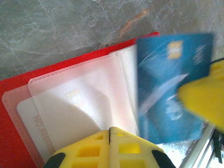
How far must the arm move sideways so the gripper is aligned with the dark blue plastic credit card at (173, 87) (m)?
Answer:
0.05 meters to the right.
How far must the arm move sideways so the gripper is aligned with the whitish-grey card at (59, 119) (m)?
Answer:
0.03 meters to the left.
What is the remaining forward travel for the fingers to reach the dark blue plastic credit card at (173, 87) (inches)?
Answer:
About 1 inch, forward only.
